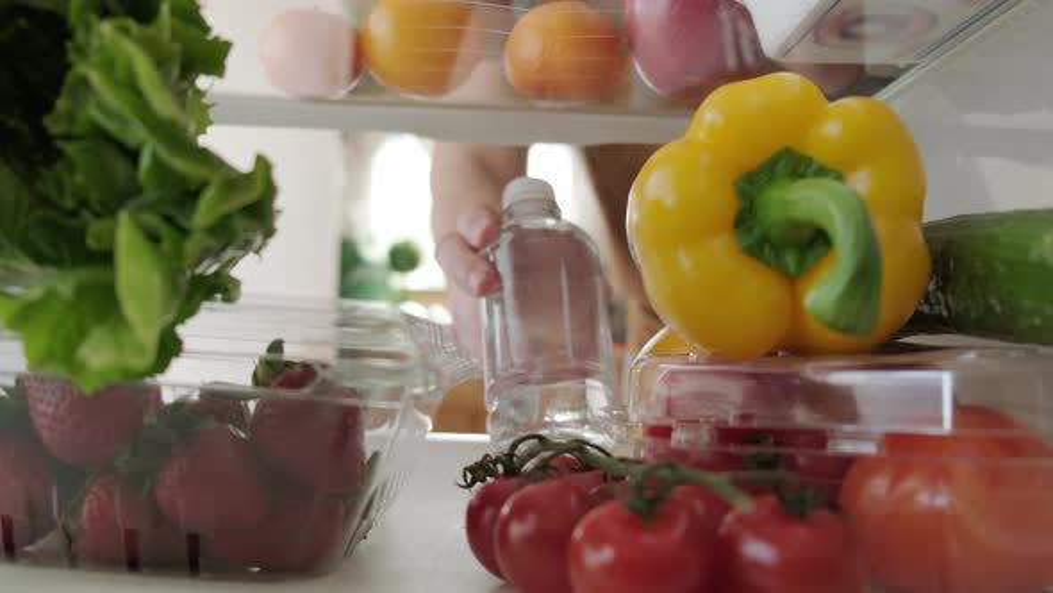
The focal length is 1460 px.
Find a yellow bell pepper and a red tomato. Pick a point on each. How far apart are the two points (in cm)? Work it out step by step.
Yellow bell pepper: at (784, 224), depth ≈ 46.5 cm
Red tomato: at (488, 520), depth ≈ 44.9 cm
Difference across the image ≈ 13.1 cm
Depth difference = 46.5 - 44.9 = 1.6 cm
Total distance = √(difference across the image² + depth difference²) = √(13.1² + 1.6²) = 13.2 cm
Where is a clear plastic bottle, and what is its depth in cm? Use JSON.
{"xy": [548, 327], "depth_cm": 75.4}
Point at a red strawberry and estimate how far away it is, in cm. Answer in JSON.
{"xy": [86, 417], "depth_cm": 44.4}
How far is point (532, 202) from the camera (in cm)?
68.7
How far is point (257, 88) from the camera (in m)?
0.697
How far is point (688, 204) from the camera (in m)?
0.479
